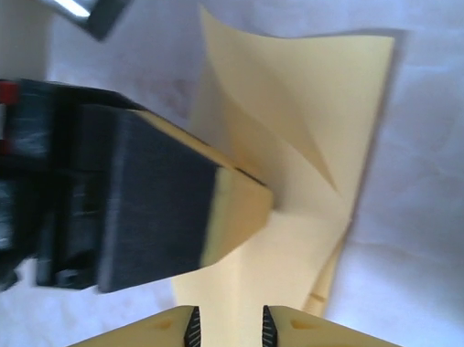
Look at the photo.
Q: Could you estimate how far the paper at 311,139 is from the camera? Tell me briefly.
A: Its depth is about 14.8 cm.
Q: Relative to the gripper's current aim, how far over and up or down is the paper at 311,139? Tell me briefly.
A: 3.3 cm to the right and 2.6 cm up, roughly.
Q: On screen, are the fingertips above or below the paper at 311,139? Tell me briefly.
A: In the photo, the fingertips are below the paper at 311,139.
